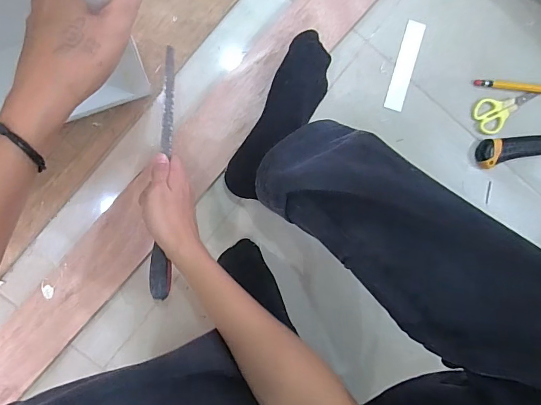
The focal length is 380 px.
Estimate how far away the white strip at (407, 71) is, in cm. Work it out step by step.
Endpoints: (417, 21), (391, 110)
True size: about 13.3 cm
Size in pixels = sqrt((417 - 391)^2 + (110 - 21)^2) = 93 px
Depth = focal length * true size / size in pixels = 380 * 13.3 / 93 = 54.3 cm
